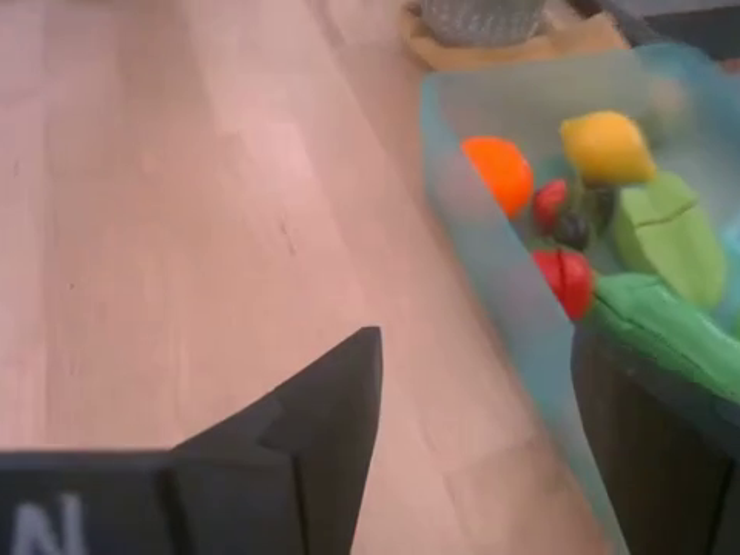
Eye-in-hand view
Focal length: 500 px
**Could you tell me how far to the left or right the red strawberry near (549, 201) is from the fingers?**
Estimate: 5.3 centimetres right.

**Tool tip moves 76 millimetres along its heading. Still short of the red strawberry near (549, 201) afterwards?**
Yes

